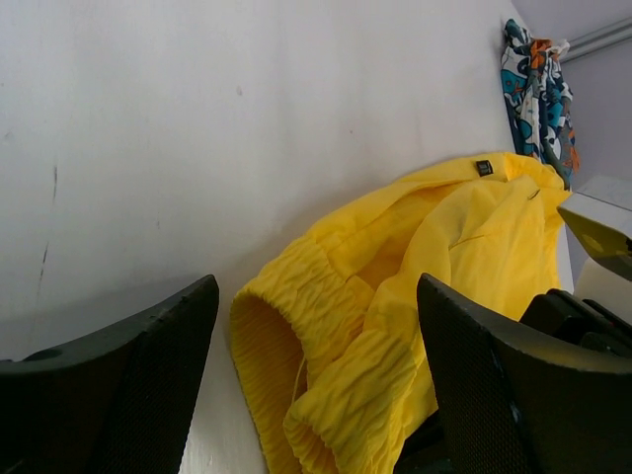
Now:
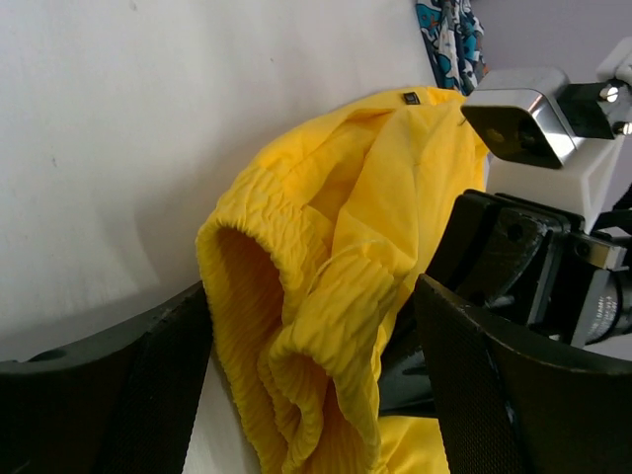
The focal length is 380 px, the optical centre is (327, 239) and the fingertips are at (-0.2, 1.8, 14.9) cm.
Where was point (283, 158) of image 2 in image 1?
[336, 230]
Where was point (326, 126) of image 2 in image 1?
[384, 201]
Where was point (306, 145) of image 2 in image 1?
[360, 219]
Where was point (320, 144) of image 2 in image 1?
[375, 218]
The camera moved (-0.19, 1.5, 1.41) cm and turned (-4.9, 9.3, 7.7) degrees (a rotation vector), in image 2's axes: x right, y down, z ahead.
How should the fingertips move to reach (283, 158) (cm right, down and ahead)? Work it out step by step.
Same point in image 1: (336, 230)
Lens distortion: small
Corrected for the turn = (336, 230) rotated by (4.9, -9.3, -7.7) degrees = (270, 200)
Parallax in y = 200 − 158 = 42 px
Pixels from centre = 200 − 239 = -39 px
Depth = (focal length × move down − pixels from centre × move ahead) / parallax = (380 × 1.5 − (-39) × 1.41) / 42 = (570 − (-54.99)) / 42 = 624.99 / 42 = 14.9 cm
Right of the camera = (x − centre x) × depth / focal length = (283 − 327) × 14.9 / 380 = -1.7 cm
Down from the camera = (y − centre y) × depth / focal length = (158 − 239) × 14.9 / 380 = -3.2 cm
Offset = (right, down, depth) − fingertips = (-1.7, -3.2, 14.9) − (-0.2, 1.8, 14.9) = (-1.5, -5.0, 0.0) cm
Between the fingers? no
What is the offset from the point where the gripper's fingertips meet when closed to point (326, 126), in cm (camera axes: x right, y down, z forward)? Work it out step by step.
Same point in image 1: (384, 201)
Lens distortion: small
Corrected for the turn = (384, 201) rotated by (4.9, -9.3, -7.7) degrees = (315, 165)
Parallax in y = 165 − 126 = 39 px
Pixels from centre = 165 − 239 = -74 px
Depth = (focal length × move down − pixels from centre × move ahead) / parallax = (380 × 1.5 − (-74) × 1.41) / 39 = (570 − (-104.34)) / 39 = 674.34 / 39 = 17.3 cm
Right of the camera = (x − centre x) × depth / focal length = (326 − 327) × 17.3 / 380 = 0.0 cm
Down from the camera = (y − centre y) × depth / focal length = (126 − 239) × 17.3 / 380 = -5.1 cm
Offset = (right, down, depth) − fingertips = (0.0, -5.1, 17.3) − (-0.2, 1.8, 14.9) = (0.2, -6.9, 2.4) cm
Between the fingers? no
